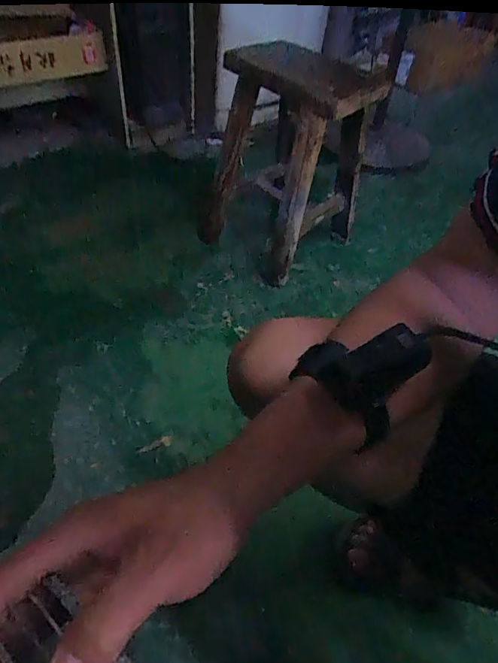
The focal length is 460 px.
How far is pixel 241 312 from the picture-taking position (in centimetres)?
103.9

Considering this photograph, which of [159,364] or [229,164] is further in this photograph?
[229,164]

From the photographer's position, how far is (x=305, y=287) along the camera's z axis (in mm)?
1132

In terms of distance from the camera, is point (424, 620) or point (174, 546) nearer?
point (174, 546)

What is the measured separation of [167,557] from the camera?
0.205 m

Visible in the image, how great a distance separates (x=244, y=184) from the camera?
3.697 feet

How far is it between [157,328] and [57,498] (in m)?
0.380

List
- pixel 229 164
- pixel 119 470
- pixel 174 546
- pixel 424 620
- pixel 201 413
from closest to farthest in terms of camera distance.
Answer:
1. pixel 174 546
2. pixel 424 620
3. pixel 119 470
4. pixel 201 413
5. pixel 229 164

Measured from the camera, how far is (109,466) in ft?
2.540

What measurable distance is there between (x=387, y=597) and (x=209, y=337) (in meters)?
0.591

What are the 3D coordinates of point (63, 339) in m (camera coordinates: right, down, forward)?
(-0.556, 0.024, 1.377)

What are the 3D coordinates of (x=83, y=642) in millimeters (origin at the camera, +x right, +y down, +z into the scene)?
(-67, 126, 186)

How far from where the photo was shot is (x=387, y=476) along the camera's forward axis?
0.381 m

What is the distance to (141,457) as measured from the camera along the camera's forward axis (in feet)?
2.575

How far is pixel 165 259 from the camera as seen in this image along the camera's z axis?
3.890 feet

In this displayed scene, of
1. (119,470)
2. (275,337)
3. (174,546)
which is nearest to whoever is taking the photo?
(174,546)

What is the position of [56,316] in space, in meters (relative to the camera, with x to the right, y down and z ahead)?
(-0.533, -0.041, 1.275)

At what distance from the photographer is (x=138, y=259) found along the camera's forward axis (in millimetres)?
1135

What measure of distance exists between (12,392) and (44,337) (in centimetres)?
48.9

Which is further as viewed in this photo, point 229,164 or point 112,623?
point 229,164

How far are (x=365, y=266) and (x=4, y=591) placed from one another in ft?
3.639

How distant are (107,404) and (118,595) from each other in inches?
27.48

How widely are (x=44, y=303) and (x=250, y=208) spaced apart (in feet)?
2.017
